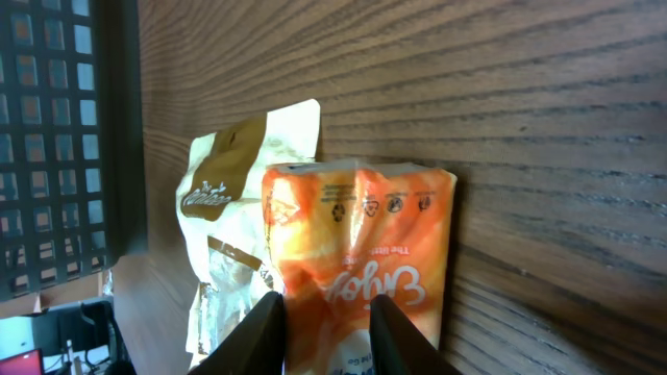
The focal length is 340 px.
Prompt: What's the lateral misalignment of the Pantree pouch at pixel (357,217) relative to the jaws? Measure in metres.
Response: right by 0.007

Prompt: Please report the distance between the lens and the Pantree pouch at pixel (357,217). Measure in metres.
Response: 0.086

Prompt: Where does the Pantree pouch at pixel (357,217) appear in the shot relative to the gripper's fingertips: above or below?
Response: above

